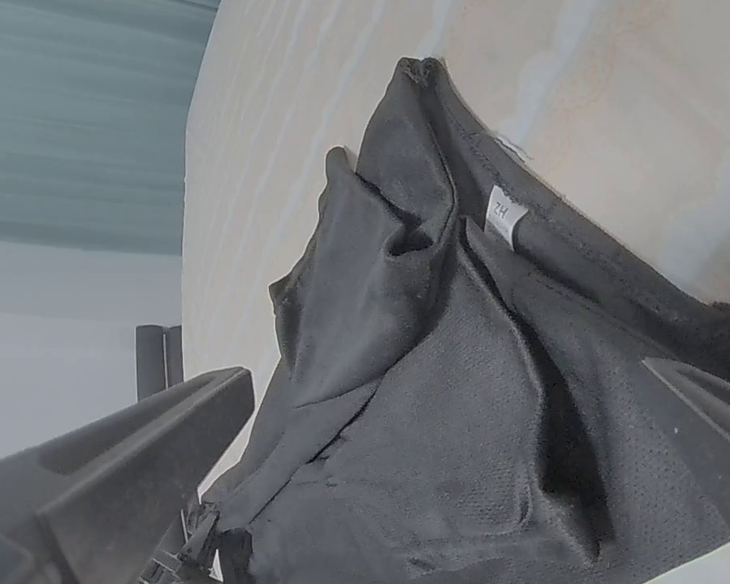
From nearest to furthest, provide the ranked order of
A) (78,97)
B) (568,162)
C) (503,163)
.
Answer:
(568,162) < (503,163) < (78,97)

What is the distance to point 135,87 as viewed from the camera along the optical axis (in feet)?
5.229

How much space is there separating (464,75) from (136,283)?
8.733 feet

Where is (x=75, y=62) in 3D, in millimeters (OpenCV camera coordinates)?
(-1236, -832, 1404)

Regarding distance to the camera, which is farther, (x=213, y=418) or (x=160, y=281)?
(x=160, y=281)

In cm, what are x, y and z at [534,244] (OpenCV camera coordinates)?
(5.5, -1.4, 13.1)

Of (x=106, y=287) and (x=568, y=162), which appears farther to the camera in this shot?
(x=106, y=287)

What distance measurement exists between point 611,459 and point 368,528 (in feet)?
0.503

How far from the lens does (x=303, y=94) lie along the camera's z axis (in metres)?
0.333

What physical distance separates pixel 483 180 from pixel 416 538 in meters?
0.159

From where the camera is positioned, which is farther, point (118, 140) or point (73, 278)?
point (73, 278)

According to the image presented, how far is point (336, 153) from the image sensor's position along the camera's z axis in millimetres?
261

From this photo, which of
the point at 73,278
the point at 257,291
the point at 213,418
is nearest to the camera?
the point at 213,418

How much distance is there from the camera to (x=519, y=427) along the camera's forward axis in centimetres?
13.4

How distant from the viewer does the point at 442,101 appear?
168 millimetres

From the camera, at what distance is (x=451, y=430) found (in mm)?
167

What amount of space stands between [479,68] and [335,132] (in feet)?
0.465

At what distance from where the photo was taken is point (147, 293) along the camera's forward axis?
2434mm

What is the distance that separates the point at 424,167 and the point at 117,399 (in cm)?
276.8

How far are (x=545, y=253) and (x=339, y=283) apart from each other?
14.1 centimetres

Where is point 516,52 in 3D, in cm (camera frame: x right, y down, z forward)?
(5.7, -8.9, 13.5)

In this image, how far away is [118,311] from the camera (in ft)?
7.588

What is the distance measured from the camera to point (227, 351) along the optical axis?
577 millimetres
